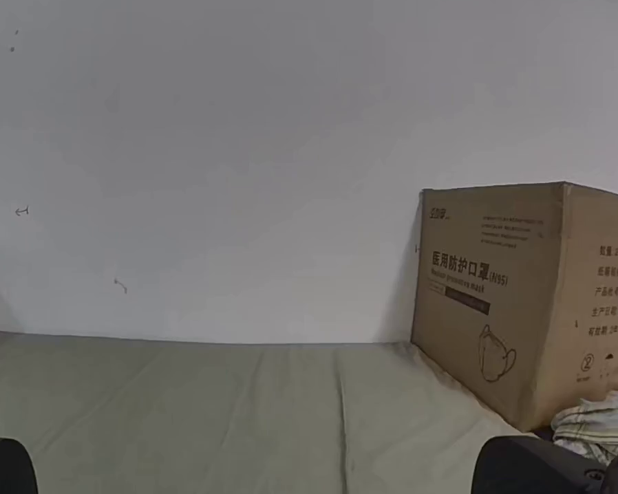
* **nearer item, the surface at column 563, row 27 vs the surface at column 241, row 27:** the surface at column 241, row 27
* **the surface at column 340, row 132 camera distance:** 115.3cm
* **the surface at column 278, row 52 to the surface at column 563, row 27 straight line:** 119.8cm
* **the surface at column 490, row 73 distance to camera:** 121.4cm
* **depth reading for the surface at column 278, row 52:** 109.2cm
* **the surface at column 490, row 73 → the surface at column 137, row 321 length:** 143.0cm
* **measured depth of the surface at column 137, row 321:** 107.7cm
